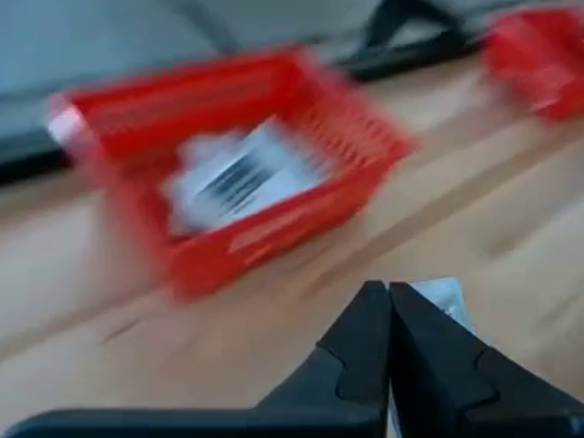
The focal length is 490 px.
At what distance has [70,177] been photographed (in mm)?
286

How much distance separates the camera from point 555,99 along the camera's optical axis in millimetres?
409

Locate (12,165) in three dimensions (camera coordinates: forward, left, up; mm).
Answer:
(271, 143, 28)

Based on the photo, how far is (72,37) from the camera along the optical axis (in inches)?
79.68

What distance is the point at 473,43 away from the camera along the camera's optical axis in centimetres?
47.5

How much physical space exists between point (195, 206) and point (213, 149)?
0.162ft

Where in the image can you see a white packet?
[432, 300]

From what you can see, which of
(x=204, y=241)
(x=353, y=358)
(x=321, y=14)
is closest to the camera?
(x=353, y=358)

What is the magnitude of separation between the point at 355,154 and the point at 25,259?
7.06 inches

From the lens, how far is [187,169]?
0.29 metres

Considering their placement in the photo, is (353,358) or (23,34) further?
(23,34)

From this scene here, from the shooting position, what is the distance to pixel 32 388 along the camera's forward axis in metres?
0.20

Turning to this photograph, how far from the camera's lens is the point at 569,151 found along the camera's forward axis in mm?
398

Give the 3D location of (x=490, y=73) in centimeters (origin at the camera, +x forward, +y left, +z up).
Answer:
(46.3, -19.4, 14.2)

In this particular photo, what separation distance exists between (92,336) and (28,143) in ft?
0.39

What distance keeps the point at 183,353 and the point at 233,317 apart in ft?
0.10

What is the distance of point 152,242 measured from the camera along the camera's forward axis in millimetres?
216

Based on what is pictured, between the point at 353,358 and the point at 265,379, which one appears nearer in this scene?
the point at 353,358
